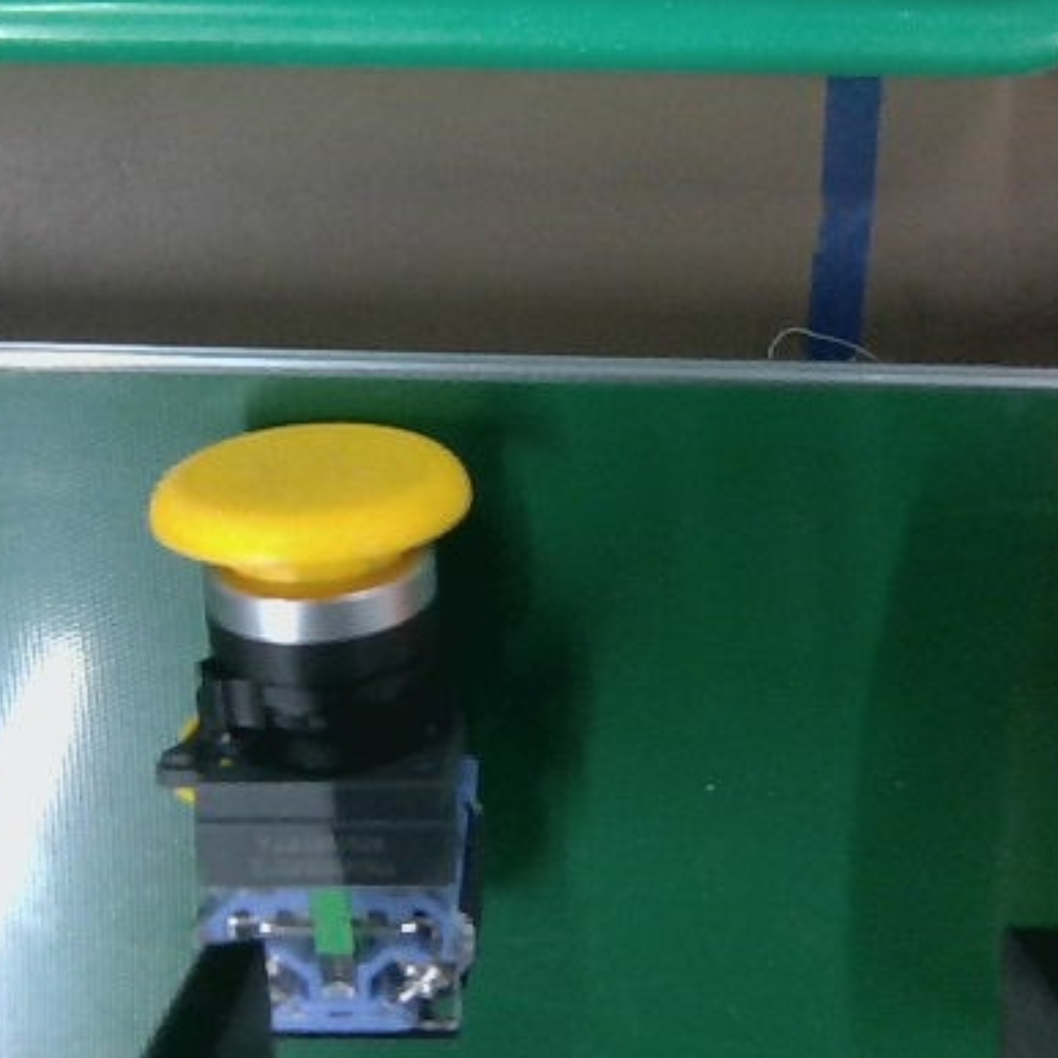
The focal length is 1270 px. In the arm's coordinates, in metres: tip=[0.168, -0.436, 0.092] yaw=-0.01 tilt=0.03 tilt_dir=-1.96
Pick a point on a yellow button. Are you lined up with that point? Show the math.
Yellow button: pixel (304, 509)
Where the gripper would land: (616, 876)
Offset right in the picture ≈ -0.038 m
Offset up in the picture ≈ 0.060 m
Picture right, in the arm's axes = (cos(yaw), sin(yaw)) = (cos(-0.01), sin(-0.01)) = (1.000, -0.010)
Picture up, in the arm's axes = (-sin(yaw), cos(yaw)) = (0.010, 1.000)
Move = offset right × picture right + offset up × picture up = -0.038 × (1.000, -0.010) + 0.060 × (0.010, 1.000) = (-0.037, 0.060) m
Target = tip + move = (0.168, -0.436) + (-0.037, 0.060) = (0.131, -0.376) m
Distance to move = √((-0.037)² + 0.060²) = 0.070 m
Lined up (within 0.02 m)? 0.070 ≥ 0.02, so no
